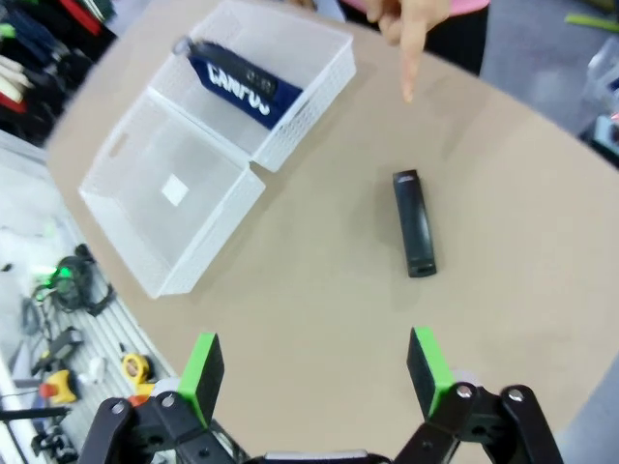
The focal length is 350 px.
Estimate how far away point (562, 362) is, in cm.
31.4
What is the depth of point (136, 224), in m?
0.552
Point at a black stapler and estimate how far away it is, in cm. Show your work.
Pixel: (415, 223)
Opposite edges: (405, 170), (423, 277)
Size in pixels = √((423 − 405)² + (277 − 170)²) = 109 px
Real size ≈ 12.2 cm
Distance = focal length × real size / size in pixels = 350 × 12.2 / 109 = 39.2 cm
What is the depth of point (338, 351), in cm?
40.5
